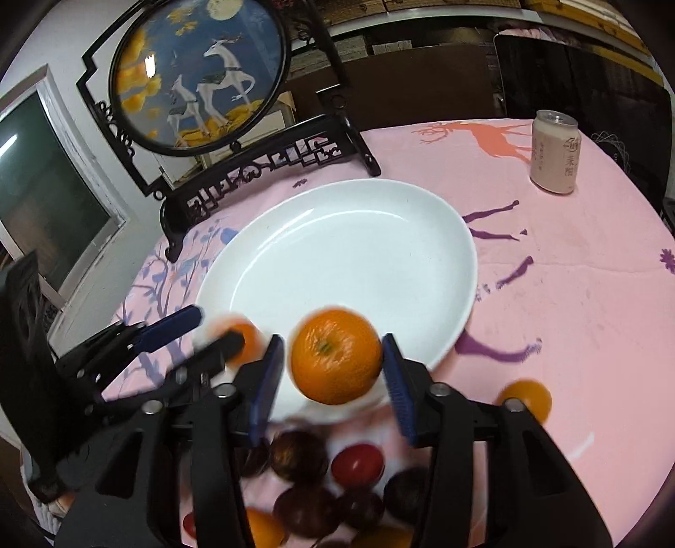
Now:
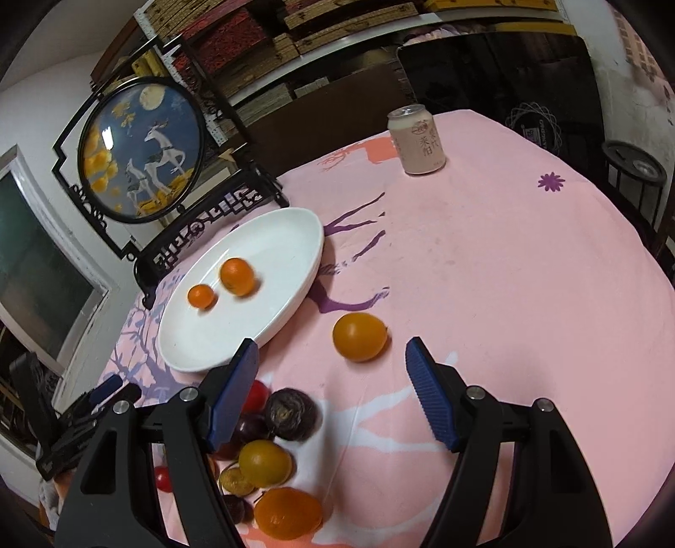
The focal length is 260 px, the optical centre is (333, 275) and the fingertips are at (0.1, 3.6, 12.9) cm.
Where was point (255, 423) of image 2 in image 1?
[374, 506]
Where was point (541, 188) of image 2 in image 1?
[661, 262]
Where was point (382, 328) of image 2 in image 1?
[552, 403]
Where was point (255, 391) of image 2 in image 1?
[369, 462]
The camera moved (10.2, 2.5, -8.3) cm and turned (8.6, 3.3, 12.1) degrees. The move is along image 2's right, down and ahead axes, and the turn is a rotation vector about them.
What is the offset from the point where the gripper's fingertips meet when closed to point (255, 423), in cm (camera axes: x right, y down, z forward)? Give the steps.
Same point in image 1: (374, 506)
Lens distortion: too large to triangulate
Depth by eye ≈ 16.1 cm
Right of the camera ≈ -5.7 cm
Down from the camera ≈ 10.8 cm
Offset = (right, down, depth) − fingertips = (-5.7, 10.8, 16.1) − (0.1, 3.6, 12.9) = (-5.8, 7.2, 3.2) cm
Between the fingers? no
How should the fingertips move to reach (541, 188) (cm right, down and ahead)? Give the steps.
Same point in image 1: (661, 262)
Lens distortion: too large to triangulate
Depth by eye ≈ 19.5 cm
Right of the camera ≈ 21.6 cm
Down from the camera ≈ -9.1 cm
Offset = (right, down, depth) − fingertips = (21.6, -9.1, 19.5) − (0.1, 3.6, 12.9) = (21.5, -12.7, 6.6) cm
Between the fingers? no
